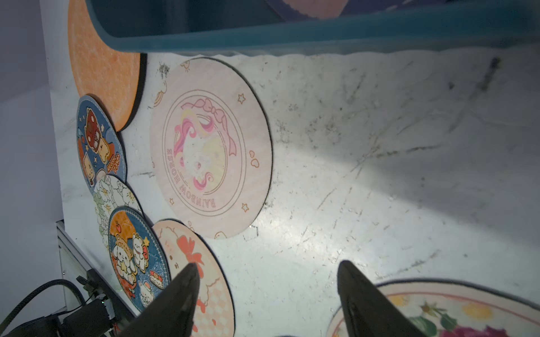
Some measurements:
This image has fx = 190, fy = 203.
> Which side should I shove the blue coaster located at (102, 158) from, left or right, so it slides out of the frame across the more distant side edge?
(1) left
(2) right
(1)
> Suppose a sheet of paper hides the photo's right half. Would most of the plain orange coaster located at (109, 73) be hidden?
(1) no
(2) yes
(1)
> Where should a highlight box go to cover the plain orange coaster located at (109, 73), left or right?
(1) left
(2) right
(1)
